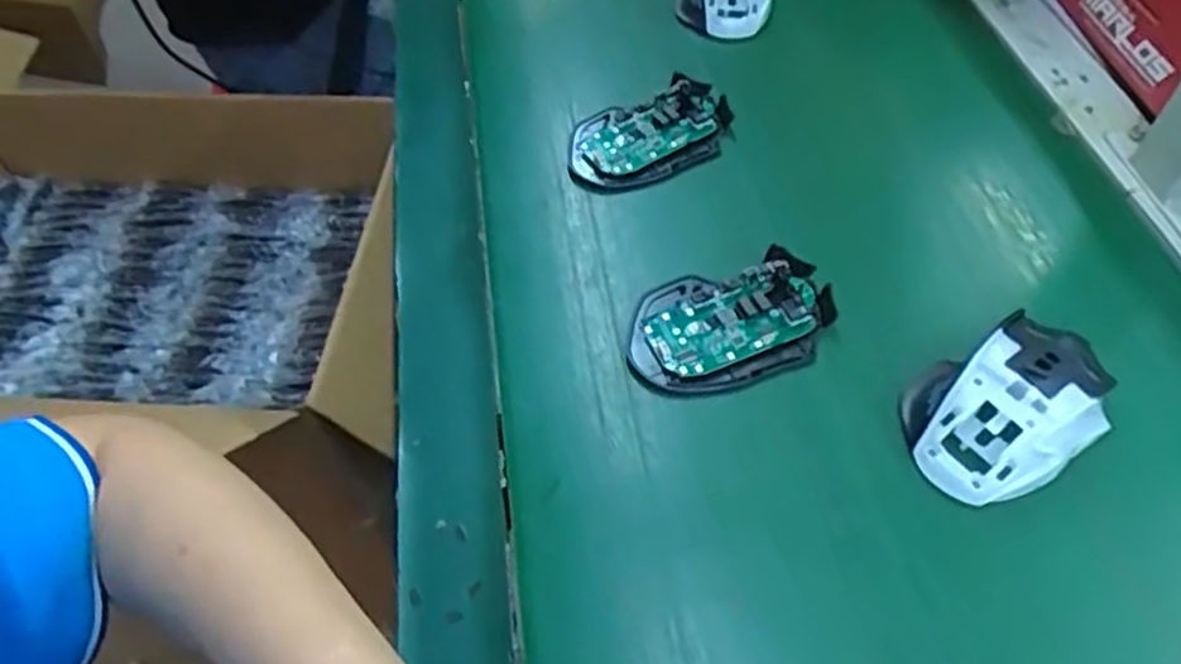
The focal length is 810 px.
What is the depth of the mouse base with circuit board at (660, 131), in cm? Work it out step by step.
Edge pixels: (572, 177), (726, 98)
Physical span ≈ 11.4 cm
Span in pixels = √((726 − 572)² + (177 − 98)²) = 173 px
Depth = focal length × physical span / span in pixels = 810 × 11.4 / 173 = 53.4 cm
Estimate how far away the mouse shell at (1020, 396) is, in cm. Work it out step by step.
Edge pixels: (923, 476), (1093, 352)
Physical span ≈ 10.2 cm
Span in pixels = √((1093 − 923)² + (476 − 352)²) = 210 px
Depth = focal length × physical span / span in pixels = 810 × 10.2 / 210 = 39.3 cm
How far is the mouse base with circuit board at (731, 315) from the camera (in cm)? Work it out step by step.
Edge pixels: (627, 364), (832, 290)
Physical span ≈ 11.9 cm
Span in pixels = √((832 − 627)² + (364 − 290)²) = 218 px
Depth = focal length × physical span / span in pixels = 810 × 11.9 / 218 = 44.2 cm
